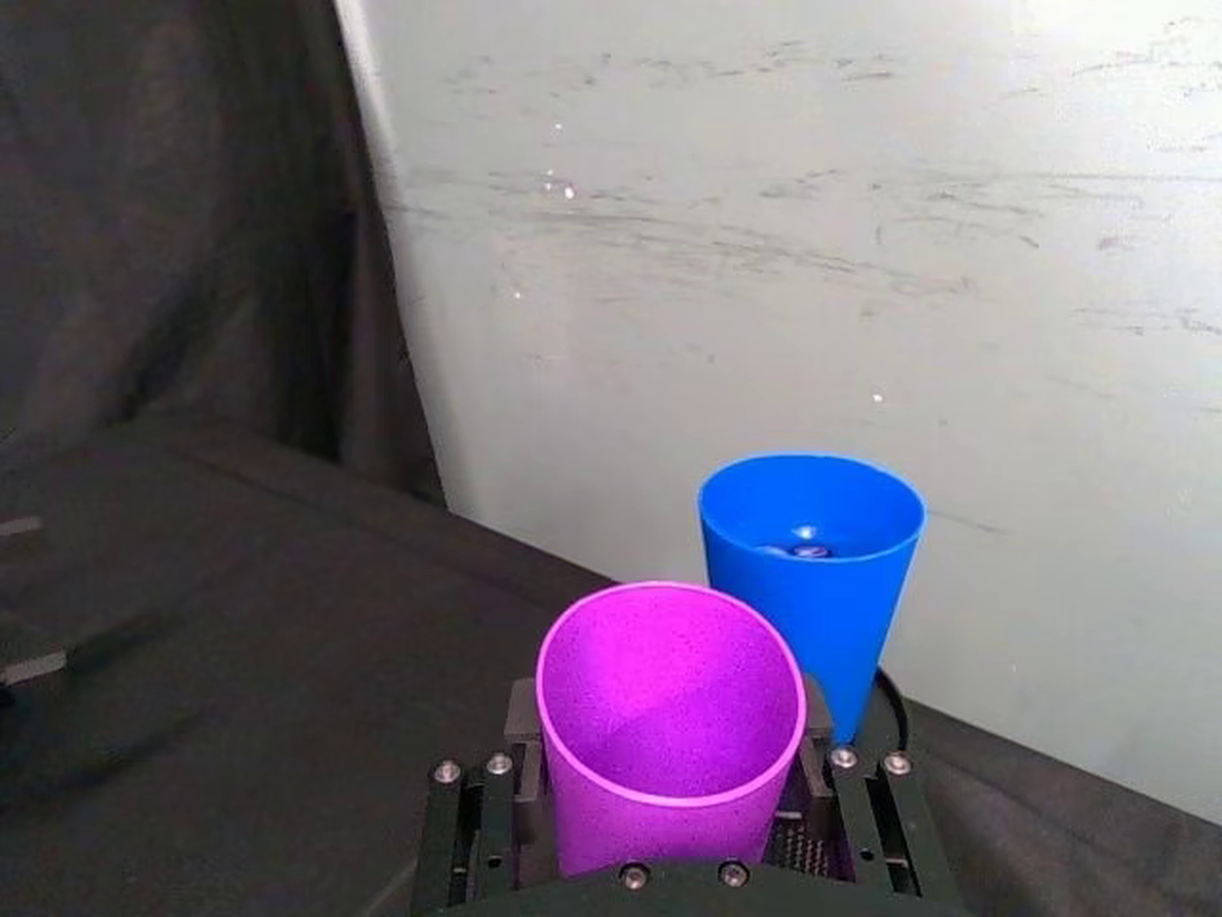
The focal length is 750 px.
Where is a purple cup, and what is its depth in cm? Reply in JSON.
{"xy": [669, 686], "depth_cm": 17.0}
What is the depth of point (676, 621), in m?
0.17
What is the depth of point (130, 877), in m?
0.31
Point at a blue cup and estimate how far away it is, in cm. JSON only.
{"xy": [812, 535], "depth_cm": 24.9}
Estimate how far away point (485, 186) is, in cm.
78.3
